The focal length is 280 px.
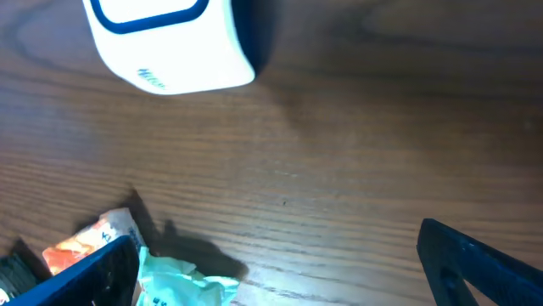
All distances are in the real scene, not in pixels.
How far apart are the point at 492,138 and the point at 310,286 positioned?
0.502 feet

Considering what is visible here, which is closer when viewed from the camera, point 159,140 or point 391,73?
point 391,73

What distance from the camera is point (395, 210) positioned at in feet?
0.60

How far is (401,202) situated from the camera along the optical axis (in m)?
0.18

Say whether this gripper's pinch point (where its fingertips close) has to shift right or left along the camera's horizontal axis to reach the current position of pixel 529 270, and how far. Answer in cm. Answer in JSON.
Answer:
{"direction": "right", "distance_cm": 5.6}

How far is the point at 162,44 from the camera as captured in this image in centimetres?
15.4

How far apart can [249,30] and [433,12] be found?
0.409 ft

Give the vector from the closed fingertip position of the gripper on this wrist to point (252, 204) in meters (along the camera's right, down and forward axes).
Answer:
(-0.012, 0.004, 0.110)

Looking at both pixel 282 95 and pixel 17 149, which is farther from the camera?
pixel 17 149

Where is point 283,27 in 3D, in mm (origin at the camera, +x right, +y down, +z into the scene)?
(11, -90, 199)

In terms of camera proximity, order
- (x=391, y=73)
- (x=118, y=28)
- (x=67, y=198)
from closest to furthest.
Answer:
1. (x=118, y=28)
2. (x=391, y=73)
3. (x=67, y=198)

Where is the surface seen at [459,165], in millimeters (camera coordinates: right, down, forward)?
(121, 9, 173)

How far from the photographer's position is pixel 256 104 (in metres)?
0.20

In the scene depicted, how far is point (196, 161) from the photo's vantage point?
21.5 cm

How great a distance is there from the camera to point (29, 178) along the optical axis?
25.4 centimetres

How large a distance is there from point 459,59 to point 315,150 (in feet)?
0.35

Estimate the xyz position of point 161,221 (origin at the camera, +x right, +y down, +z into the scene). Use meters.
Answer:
(-0.087, 0.056, 0.222)

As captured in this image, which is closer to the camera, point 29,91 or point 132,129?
point 132,129

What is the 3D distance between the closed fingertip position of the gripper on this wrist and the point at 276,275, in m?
0.12

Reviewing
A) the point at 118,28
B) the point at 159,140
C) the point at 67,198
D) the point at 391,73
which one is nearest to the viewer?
the point at 118,28

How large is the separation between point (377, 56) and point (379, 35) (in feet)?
0.05

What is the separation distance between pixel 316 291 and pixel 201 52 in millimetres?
174

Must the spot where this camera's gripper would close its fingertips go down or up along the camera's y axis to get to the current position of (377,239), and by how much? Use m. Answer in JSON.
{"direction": "down", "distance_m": 0.024}

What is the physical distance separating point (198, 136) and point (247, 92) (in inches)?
2.01

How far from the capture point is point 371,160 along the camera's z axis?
18.6cm

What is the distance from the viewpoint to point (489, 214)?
0.17 meters

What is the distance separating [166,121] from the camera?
0.726ft
